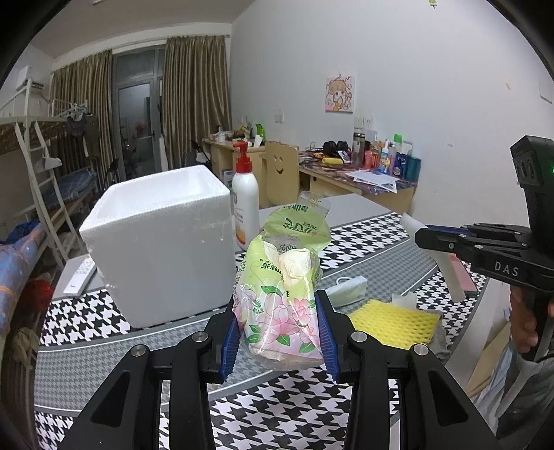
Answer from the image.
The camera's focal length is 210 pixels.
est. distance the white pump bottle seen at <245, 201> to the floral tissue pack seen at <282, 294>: 266 mm
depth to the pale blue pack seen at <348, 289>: 264 mm
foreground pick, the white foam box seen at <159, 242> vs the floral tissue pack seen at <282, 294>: The floral tissue pack
